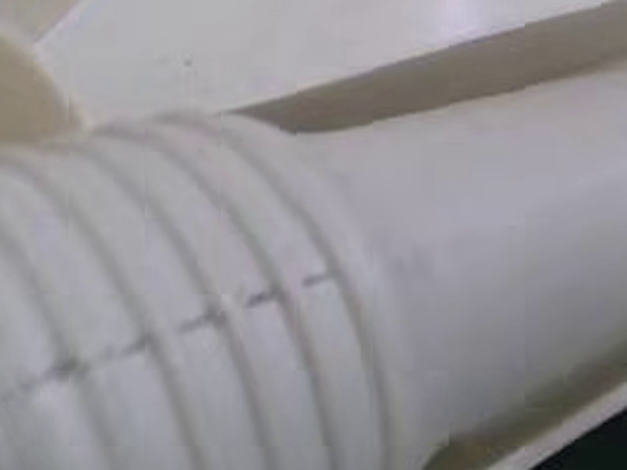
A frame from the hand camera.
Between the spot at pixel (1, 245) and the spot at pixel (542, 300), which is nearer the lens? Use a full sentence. Of the two, the spot at pixel (542, 300) and the spot at pixel (1, 245), the one nearest the camera is the spot at pixel (1, 245).
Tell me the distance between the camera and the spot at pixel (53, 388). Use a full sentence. The depth of the spot at pixel (53, 388) is 6.5 cm.
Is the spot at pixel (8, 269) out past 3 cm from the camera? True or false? true
